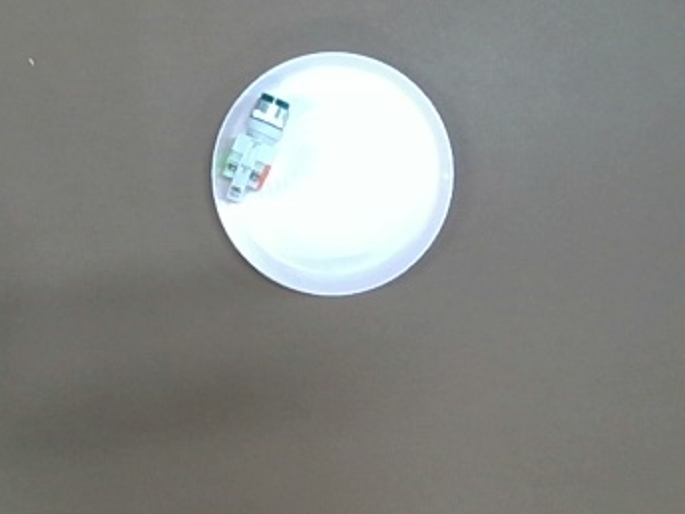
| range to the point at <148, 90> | 59.5 cm |
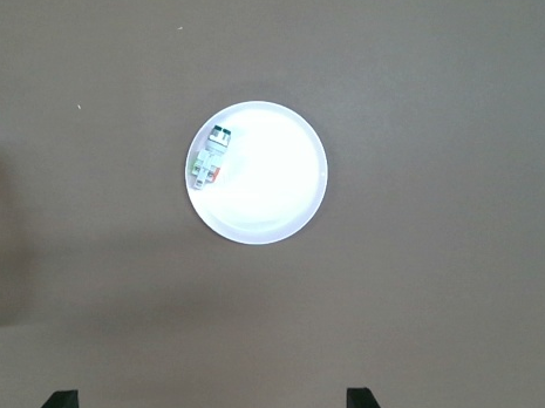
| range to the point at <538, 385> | 64.9 cm |
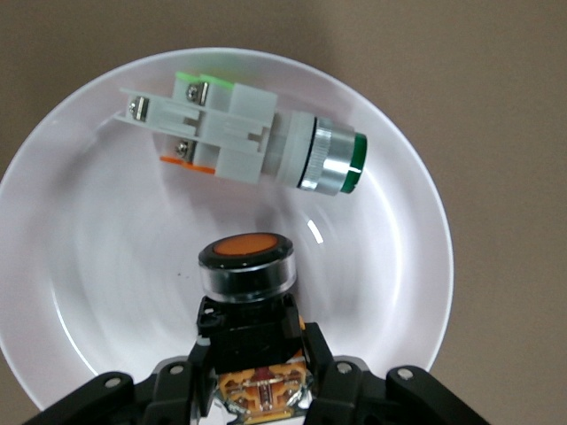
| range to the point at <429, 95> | 14.2 cm |
